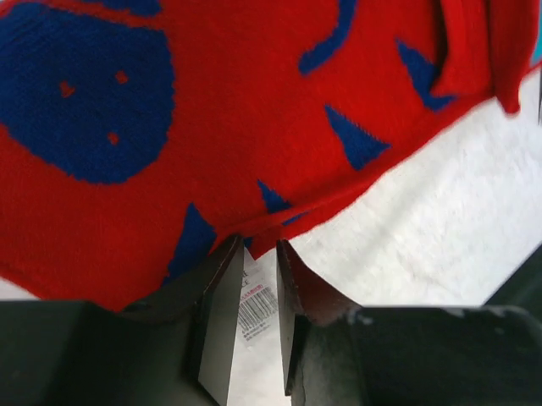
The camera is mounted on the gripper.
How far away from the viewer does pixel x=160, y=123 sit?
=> 0.120 m
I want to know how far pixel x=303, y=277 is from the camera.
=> 0.097 m
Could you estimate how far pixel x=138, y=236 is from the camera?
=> 0.134 m
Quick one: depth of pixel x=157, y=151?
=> 0.123 m
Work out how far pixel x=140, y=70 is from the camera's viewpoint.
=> 0.110 m
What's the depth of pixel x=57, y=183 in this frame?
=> 0.116 m
